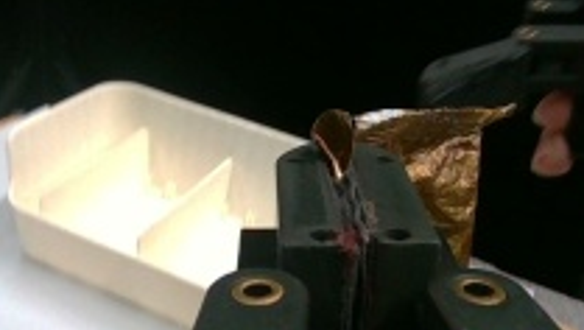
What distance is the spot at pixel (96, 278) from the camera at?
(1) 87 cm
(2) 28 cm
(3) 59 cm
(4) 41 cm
4
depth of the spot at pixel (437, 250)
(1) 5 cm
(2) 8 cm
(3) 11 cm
2
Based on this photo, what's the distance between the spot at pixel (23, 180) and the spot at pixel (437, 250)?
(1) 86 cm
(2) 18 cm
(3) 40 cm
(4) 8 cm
3
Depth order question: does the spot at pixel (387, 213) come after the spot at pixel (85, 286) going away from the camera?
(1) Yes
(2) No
2
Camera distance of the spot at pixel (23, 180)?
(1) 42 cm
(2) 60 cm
1
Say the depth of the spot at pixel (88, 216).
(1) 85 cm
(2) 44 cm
2
